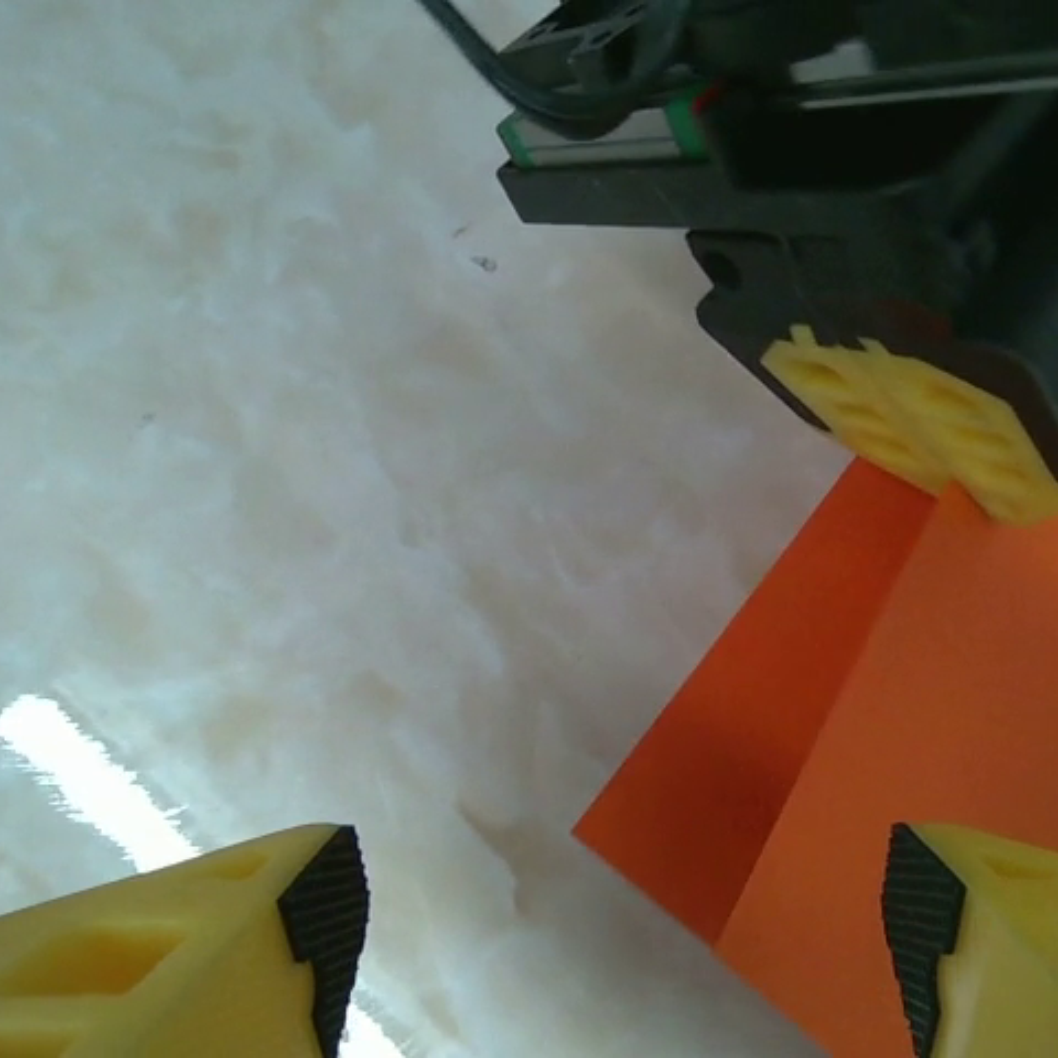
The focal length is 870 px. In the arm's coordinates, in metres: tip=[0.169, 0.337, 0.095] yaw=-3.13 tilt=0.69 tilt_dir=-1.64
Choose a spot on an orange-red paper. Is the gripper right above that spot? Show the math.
Orange-red paper: pixel (1041, 684)
Where the gripper would land: (594, 810)
Gap right in the image: about 0.082 m
Gap up in the image: about 0.023 m
Image right, in the arm's axes = (cos(yaw), sin(yaw)) = (cos(-3.13), sin(-3.13)) = (-1.000, -0.012)
Image up, in the arm's axes = (-sin(yaw), cos(yaw)) = (0.012, -1.000)
Move = gap right * image right + gap up * image up = 0.082 * (-1.000, -0.012) + 0.023 * (0.012, -1.000) = (-0.082, -0.024) m
Target = tip + move = (0.169, 0.337) + (-0.082, -0.024) = (0.087, 0.313) m
Length of the move = sqrt((-0.082)^2 + (-0.024)^2) = 0.085 m
Lined up (within 0.02 m)? 0.085 >= 0.02, so no
